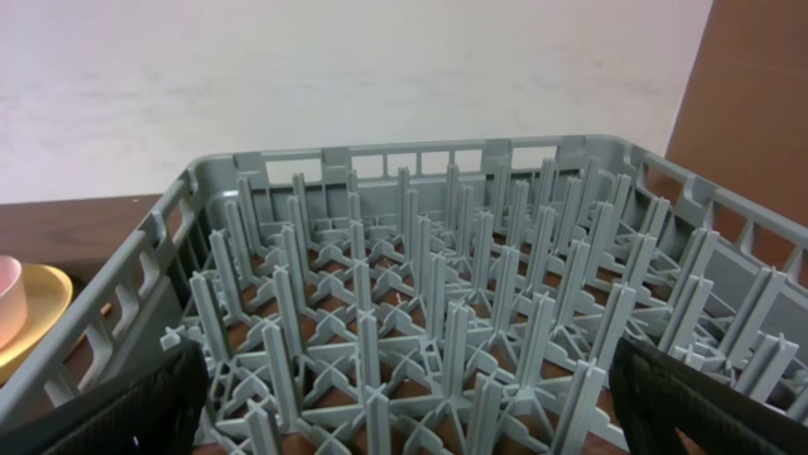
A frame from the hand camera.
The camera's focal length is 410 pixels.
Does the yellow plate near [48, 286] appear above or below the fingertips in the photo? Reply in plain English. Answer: In the photo, the yellow plate near [48, 286] is above the fingertips.
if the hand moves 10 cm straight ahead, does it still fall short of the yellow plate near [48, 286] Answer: yes
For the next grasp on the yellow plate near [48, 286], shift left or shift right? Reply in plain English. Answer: Hmm, left.
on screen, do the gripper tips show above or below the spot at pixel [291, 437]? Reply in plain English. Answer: The gripper tips appear above the spot at pixel [291, 437] in the frame.
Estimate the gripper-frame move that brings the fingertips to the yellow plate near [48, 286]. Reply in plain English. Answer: Move the gripper 33.2 cm to the left, 13.9 cm down and 24.8 cm forward.
